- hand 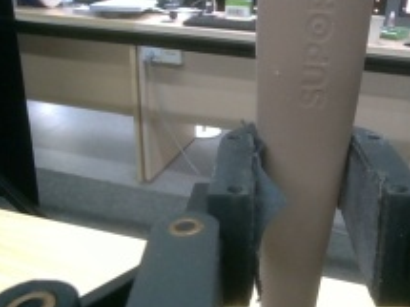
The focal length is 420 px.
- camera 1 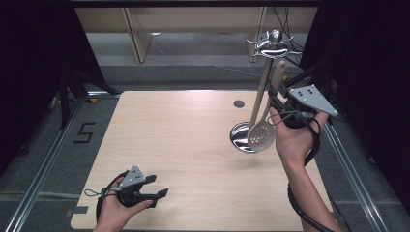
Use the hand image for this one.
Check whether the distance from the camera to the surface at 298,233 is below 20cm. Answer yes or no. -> Yes.
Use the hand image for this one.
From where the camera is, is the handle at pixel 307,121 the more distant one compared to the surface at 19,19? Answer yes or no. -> No.
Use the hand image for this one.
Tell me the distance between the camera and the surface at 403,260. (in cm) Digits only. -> 7.5
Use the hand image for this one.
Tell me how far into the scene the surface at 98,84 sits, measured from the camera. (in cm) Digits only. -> 180.3
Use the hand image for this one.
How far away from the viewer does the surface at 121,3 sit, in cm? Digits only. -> 179.5
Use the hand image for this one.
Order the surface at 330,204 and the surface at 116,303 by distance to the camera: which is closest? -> surface at 116,303
